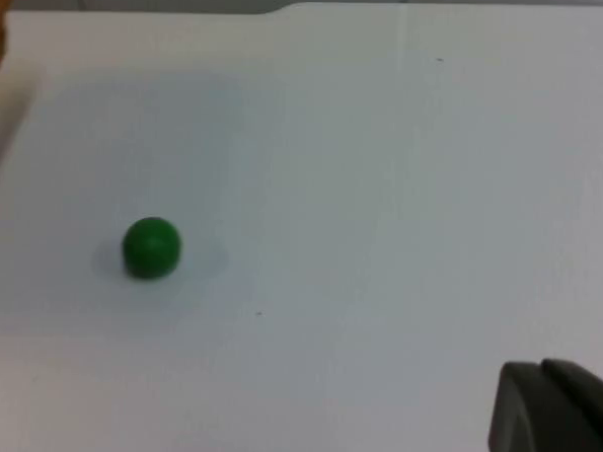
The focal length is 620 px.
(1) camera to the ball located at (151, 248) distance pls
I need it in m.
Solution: Estimated at 0.449m.
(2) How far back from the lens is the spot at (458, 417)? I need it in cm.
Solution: Roughly 39.8cm.
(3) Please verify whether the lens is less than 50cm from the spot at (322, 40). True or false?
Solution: false
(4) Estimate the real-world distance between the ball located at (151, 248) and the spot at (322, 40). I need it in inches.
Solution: That's roughly 14.0in.
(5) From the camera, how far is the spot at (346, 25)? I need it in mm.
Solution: Estimated at 711mm.
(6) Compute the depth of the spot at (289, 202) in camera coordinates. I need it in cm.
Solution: I'd say 52.8cm.
